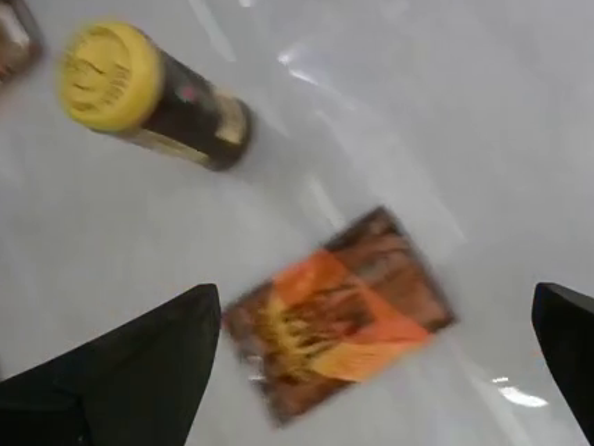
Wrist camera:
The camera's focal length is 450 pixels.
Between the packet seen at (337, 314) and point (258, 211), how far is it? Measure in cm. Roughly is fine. 8 cm
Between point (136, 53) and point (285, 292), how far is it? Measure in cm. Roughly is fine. 15 cm
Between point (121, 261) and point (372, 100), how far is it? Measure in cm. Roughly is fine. 20 cm
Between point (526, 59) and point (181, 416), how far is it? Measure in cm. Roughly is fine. 25 cm
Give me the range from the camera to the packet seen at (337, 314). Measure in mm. 256 mm
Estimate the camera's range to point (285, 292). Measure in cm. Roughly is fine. 27 cm
